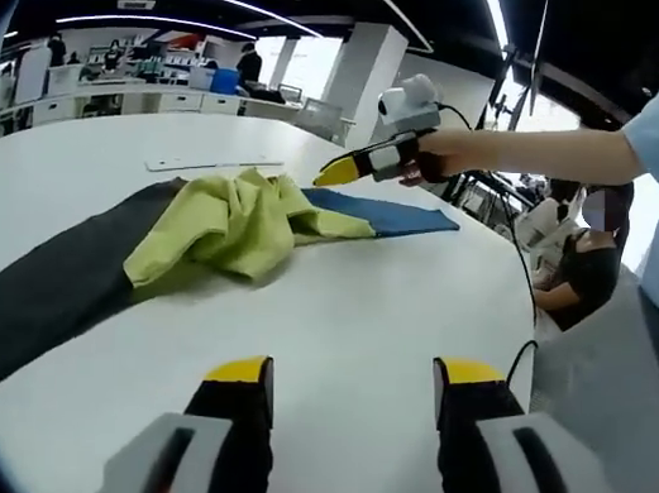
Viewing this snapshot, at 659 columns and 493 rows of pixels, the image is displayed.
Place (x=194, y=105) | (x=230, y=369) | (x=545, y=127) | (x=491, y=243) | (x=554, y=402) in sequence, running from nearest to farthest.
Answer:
(x=230, y=369), (x=554, y=402), (x=491, y=243), (x=194, y=105), (x=545, y=127)

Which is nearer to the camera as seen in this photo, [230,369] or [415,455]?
[230,369]

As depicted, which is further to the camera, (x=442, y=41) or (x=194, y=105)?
(x=442, y=41)

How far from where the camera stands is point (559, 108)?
9.435 feet

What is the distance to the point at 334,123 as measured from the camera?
2713mm

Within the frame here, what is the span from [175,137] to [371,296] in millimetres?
582

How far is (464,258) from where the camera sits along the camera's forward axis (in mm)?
428

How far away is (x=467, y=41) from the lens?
115.33 inches

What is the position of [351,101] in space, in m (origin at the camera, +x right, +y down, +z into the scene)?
(0.318, -2.393, 3.942)

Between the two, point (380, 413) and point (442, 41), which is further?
point (442, 41)

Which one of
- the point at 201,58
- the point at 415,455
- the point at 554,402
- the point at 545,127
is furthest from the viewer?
the point at 201,58

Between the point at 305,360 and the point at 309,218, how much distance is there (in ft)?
0.56

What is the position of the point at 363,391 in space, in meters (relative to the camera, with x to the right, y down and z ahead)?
(0.022, 0.101, 0.166)

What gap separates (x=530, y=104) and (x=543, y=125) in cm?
406.8

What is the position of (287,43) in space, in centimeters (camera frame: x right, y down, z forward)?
(-115.6, -505.3, 519.7)

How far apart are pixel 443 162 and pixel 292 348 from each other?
0.912 ft

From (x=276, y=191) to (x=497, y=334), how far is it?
1.053 feet

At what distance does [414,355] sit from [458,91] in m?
5.37

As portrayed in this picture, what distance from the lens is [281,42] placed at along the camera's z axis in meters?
5.27

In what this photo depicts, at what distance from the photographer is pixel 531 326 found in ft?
0.98

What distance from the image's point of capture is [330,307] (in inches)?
9.14

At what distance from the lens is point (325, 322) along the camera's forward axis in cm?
21.4

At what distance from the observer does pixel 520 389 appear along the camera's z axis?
19.0 centimetres
